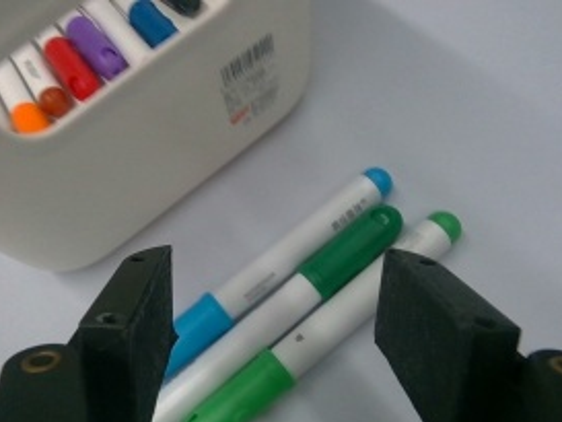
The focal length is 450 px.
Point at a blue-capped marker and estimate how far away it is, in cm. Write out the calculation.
Pixel: (221, 305)
Edge pixels: (261, 256), (282, 281)
Size in pixels = sqrt((282 - 261)^2 + (281 - 256)^2) = 33 px
Actual size ≈ 1.3 cm
Depth = focal length * actual size / size in pixels = 450 * 1.3 / 33 = 17.7 cm
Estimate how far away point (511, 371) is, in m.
0.070
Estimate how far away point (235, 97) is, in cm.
17.5
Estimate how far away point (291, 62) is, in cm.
18.2
